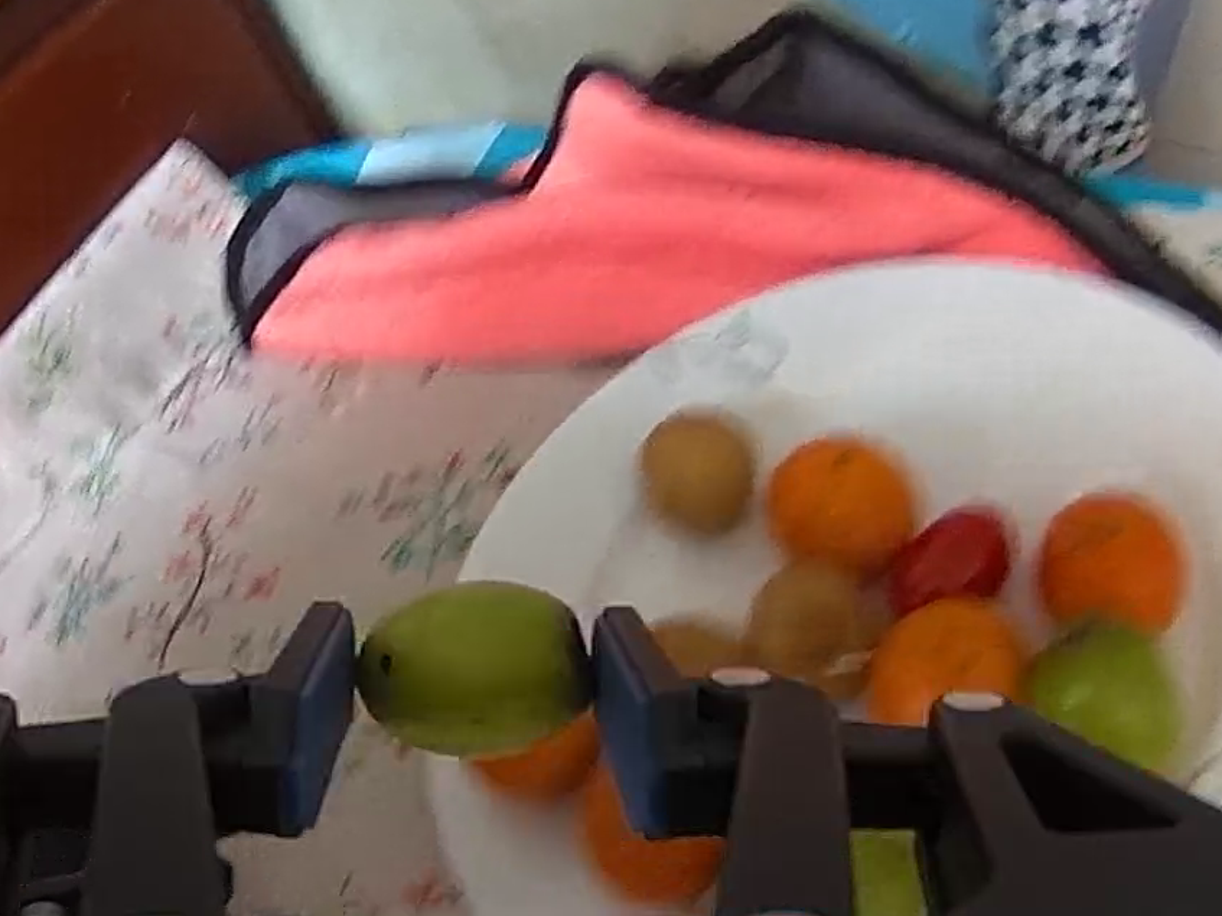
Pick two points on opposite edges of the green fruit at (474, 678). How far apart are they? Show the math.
Actual span ≈ 2.2 cm
Edges: (452, 586), (494, 756)
Apparent span = √((494 − 452)² + (756 − 586)²) = 175 px
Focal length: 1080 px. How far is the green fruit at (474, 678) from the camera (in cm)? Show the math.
Depth = focal length × actual span / apparent span = 1080 × 2.2 / 175 = 13.6 cm
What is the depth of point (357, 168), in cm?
45.5
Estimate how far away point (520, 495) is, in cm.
26.6
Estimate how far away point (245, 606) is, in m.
0.300
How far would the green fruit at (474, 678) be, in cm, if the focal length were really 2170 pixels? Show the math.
Depth = focal length × actual span / apparent span = 2170 × 2.2 / 175 = 27.3 cm
